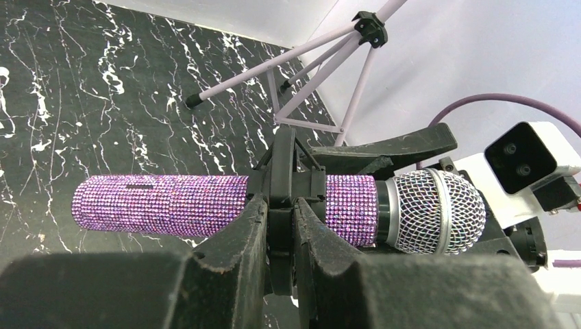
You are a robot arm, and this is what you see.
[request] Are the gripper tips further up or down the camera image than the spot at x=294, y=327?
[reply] Up
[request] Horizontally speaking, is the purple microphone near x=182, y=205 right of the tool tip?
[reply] No
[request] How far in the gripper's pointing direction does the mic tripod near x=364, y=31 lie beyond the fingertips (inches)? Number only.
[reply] 14.1
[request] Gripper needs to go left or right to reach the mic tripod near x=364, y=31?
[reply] right
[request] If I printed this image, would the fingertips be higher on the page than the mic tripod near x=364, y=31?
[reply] No
